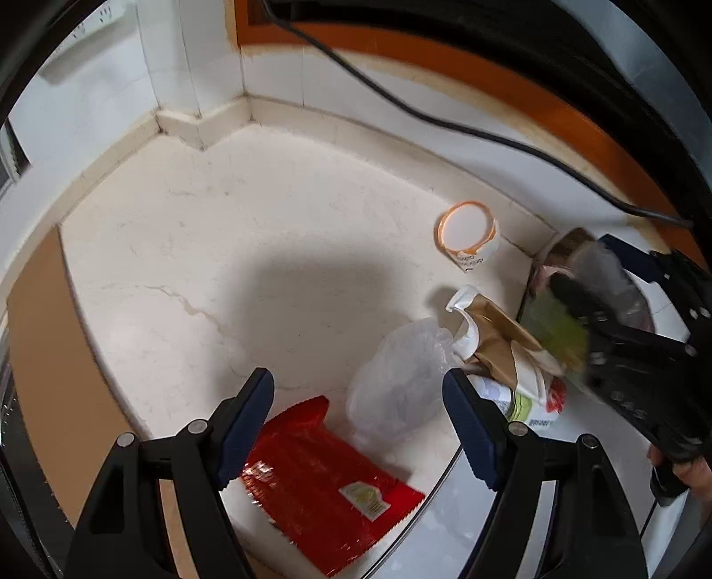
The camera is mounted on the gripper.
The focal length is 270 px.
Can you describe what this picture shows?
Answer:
A black two-fingered gripper is held over a pale countertop scattered with a red packet, crumpled plastic and other packaging, while another black gripper appears at the right.
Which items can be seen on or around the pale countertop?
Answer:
Red packet, crumpled plastic, brown and white wrapper, orange ring, cardboard, black cable, black grippers
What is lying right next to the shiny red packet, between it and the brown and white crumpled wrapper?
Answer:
A crumpled, translucent plastic bag is lying next to the red packet.
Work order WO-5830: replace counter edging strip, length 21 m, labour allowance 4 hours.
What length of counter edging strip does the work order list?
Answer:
The work order lists 21 m of counter edging strip.
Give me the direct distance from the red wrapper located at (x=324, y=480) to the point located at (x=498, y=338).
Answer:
about 12.8cm
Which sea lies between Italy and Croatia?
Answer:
The Adriatic Sea lies between Italy and Croatia.
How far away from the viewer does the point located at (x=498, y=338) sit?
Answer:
about 14.2cm
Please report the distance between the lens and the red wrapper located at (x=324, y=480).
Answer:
about 13.1cm
